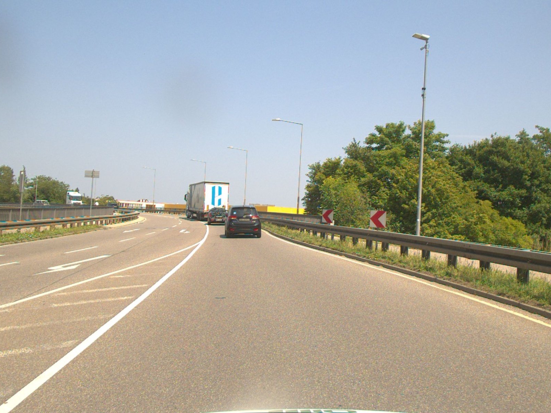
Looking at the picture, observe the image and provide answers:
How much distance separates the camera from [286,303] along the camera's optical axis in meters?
8.98

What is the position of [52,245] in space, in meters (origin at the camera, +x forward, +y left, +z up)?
(21.81, 8.70, -1.45)

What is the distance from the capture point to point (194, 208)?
65.3 meters

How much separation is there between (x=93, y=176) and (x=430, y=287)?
95.0 ft

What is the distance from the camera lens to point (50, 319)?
7631mm

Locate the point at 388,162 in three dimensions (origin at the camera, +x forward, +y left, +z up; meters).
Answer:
(43.10, -8.76, 3.25)

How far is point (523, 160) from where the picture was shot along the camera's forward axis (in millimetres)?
40267

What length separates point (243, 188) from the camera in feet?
190

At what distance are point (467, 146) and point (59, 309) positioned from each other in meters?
41.5

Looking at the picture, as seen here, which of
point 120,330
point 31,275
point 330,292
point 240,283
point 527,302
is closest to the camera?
point 120,330

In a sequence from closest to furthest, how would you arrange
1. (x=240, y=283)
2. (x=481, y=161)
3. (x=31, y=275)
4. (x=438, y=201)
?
1. (x=240, y=283)
2. (x=31, y=275)
3. (x=438, y=201)
4. (x=481, y=161)

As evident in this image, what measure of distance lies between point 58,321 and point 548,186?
134 ft

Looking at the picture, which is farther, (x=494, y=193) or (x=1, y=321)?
(x=494, y=193)

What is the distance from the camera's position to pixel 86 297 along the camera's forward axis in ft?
30.9

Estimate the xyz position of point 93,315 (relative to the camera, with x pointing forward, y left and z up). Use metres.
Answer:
(7.90, 2.58, -1.47)

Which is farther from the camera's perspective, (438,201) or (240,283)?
(438,201)

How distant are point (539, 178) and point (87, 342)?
41.2m

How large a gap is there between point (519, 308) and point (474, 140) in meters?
39.2

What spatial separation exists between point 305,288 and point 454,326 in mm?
3641

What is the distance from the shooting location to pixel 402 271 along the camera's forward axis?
1338cm

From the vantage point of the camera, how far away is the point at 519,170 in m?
40.5

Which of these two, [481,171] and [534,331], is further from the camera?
[481,171]

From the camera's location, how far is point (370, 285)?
436 inches
